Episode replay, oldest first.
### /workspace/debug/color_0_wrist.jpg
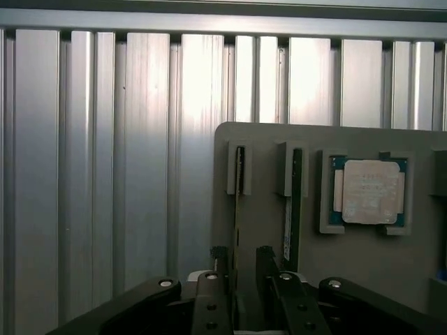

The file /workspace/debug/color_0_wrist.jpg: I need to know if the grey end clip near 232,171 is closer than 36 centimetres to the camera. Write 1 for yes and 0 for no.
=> 1
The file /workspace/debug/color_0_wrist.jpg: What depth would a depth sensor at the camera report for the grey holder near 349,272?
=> The depth is 19.7 centimetres.
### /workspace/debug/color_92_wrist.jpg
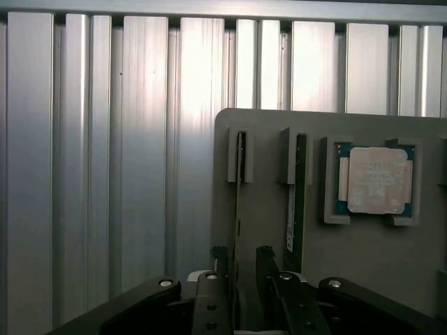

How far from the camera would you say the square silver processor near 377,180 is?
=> Close to 17.7 centimetres.
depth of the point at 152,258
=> Maybe 19.3 centimetres.
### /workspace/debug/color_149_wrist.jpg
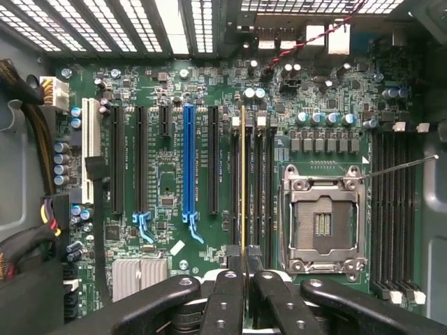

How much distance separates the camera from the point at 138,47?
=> The camera is 21.5 centimetres from the point at 138,47.
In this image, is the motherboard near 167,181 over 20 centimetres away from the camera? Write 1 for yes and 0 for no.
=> 1
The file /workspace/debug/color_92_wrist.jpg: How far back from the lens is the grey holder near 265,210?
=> Around 18.8 centimetres.
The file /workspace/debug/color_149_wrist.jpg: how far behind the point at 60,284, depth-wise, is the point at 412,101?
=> Approximately 3.3 centimetres.
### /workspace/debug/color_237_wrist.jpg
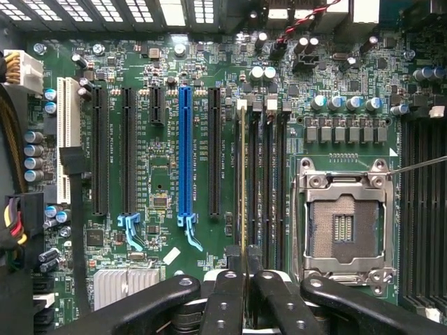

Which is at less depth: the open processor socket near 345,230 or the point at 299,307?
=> The closer one is the point at 299,307.
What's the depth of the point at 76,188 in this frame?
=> That's 18.5 centimetres.
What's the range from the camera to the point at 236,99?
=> It's 20.1 centimetres away.
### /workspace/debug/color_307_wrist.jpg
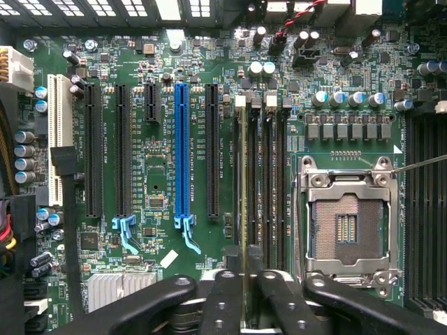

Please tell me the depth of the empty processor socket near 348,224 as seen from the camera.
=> It's 19.6 centimetres away.
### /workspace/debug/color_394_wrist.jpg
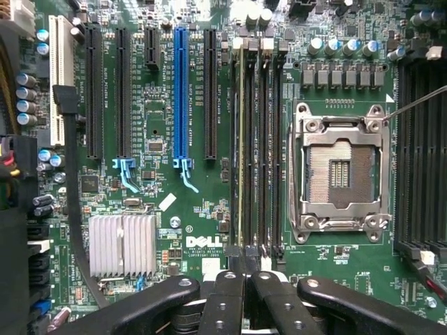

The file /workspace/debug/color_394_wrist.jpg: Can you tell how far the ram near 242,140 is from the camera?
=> Depth: 19.8 centimetres.
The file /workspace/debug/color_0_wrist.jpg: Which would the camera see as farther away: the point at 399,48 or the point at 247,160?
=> The point at 399,48 sits farther back.
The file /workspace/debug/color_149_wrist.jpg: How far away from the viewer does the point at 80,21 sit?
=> It's about 17.6 centimetres away.
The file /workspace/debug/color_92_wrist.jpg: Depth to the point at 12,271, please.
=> 19.0 centimetres, roughly.
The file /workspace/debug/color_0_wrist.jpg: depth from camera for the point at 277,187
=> It's roughly 19.2 centimetres from the lens.
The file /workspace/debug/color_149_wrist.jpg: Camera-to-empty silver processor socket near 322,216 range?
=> Close to 23.9 centimetres.
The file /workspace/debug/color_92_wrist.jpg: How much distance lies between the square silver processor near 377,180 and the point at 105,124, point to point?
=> The distance is about 18.7 centimetres.
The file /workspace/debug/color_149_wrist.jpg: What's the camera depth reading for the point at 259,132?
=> Around 23.0 centimetres.
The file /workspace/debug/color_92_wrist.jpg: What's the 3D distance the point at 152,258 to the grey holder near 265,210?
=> Best guess: 8.6 centimetres.
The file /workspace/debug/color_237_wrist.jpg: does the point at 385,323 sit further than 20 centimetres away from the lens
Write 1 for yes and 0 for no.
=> 0
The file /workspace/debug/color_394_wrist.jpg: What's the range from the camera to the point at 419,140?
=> 20.2 centimetres or so.
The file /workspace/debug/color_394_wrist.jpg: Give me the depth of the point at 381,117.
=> Somewhere near 20.3 centimetres.
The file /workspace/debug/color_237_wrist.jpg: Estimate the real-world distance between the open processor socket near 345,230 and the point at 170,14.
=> approx 19.4 centimetres
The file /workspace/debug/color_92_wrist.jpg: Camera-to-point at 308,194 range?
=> I'd say 18.8 centimetres.
